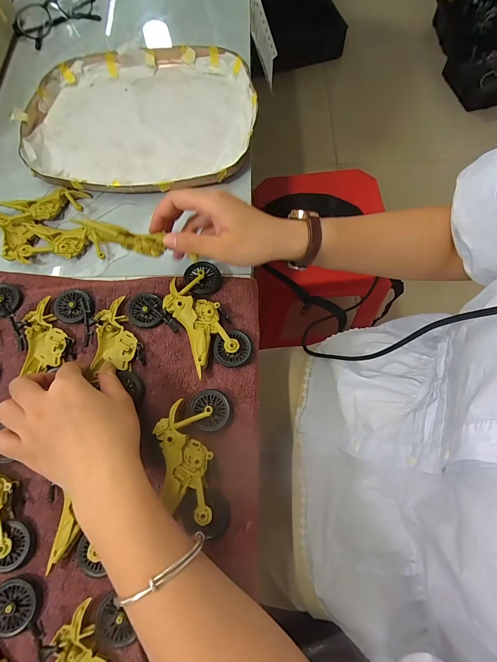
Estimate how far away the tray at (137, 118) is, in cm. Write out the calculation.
Opposite edges: (19, 128), (257, 115)
Actual span ≈ 31.1 cm
Apparent span = √((257 − 19)² + (128 − 115)²) = 238 px
Focal length ≈ 310 px
Distance from the camera = focal length × actual span / apparent span = 310 × 31.1 / 238 = 40.5 cm
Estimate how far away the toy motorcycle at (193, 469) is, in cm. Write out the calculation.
Opposite edges: (182, 399), (206, 538)
Actual span ≈ 12.3 cm
Apparent span = √((206 − 182)² + (538 − 399)²) = 141 px
Distance from the camera = focal length × actual span / apparent span = 310 × 12.3 / 141 = 27.0 cm
